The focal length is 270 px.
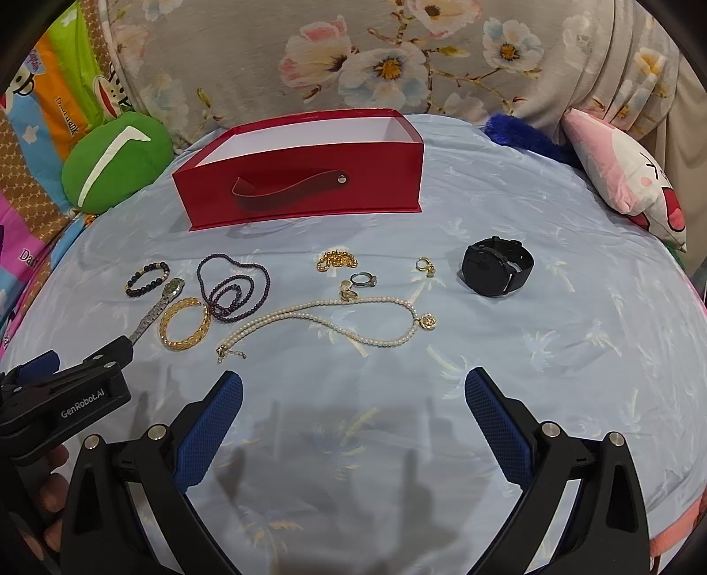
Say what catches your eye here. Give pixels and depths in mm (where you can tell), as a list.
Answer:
- pink pillow [619, 177]
- open red box [301, 186]: 286 mm
- pearl necklace [336, 323]

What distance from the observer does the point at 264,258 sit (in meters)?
0.283

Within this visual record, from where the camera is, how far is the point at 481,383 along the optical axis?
0.097 m

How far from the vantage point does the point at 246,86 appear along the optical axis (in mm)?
496

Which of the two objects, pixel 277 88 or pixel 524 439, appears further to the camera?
pixel 277 88

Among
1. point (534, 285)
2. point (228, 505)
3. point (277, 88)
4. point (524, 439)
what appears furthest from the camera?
point (277, 88)

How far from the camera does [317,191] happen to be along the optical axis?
1.010 ft

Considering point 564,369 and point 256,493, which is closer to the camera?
point 256,493

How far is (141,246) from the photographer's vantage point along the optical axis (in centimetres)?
33.0

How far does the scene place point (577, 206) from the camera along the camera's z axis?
1.217ft

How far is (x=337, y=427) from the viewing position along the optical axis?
0.166 metres

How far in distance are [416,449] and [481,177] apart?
0.448m

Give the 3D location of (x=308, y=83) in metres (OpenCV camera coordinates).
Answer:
(-0.117, -0.523, 0.514)

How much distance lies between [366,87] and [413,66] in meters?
0.132

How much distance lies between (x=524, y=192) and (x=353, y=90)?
47.0 centimetres

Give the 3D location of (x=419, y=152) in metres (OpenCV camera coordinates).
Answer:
(0.073, -0.165, 0.275)

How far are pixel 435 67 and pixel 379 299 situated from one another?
620 mm

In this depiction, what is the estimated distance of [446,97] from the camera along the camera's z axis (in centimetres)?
53.4
